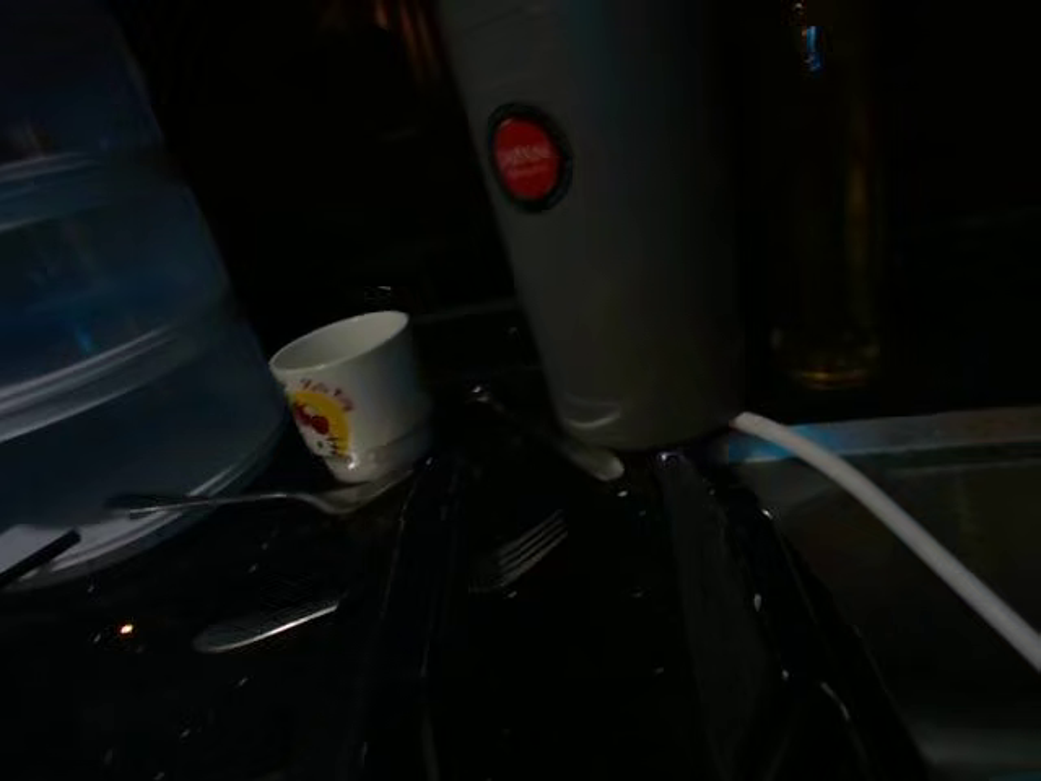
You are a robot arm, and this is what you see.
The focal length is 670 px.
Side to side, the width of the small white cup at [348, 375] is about 7.5 centimetres.
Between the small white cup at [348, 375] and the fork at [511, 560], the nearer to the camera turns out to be the fork.
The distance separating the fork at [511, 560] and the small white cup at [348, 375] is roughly 14.2 centimetres.
